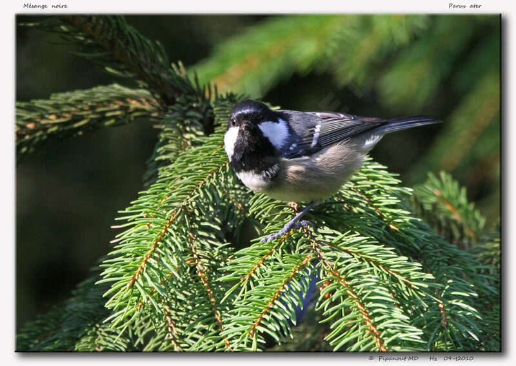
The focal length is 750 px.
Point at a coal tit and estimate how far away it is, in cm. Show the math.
Location: (301, 150)
Endpoints: (229, 160), (438, 121)
Size in the image = √((438 − 229)² + (160 − 121)²) = 213 px
Physical size ≈ 9.8 cm
Depth = focal length × physical size / size in the image = 750 × 9.8 / 213 = 34.5 cm
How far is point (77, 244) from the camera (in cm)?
51.6
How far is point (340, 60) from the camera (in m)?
0.463
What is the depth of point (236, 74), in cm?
45.5
